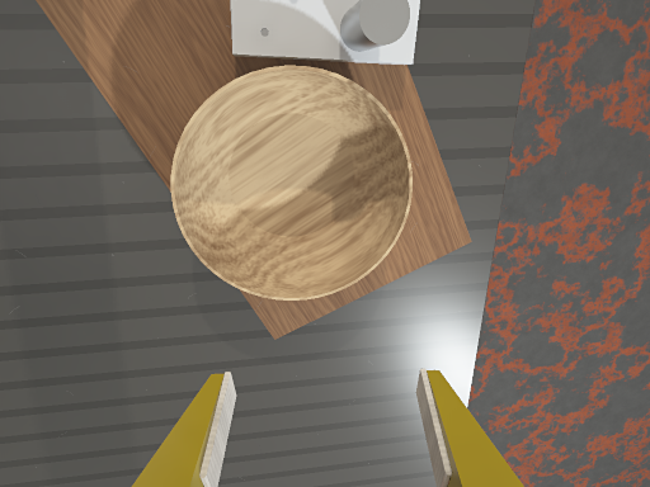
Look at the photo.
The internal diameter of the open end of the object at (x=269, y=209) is 16.7 cm.
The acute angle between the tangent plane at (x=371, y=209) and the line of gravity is 40 degrees.
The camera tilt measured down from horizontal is 66 degrees.
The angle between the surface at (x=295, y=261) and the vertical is 40 degrees.
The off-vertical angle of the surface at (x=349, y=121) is 45 degrees.
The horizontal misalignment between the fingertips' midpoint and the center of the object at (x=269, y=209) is 1.6 cm.
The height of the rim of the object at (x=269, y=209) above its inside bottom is 5.5 cm.
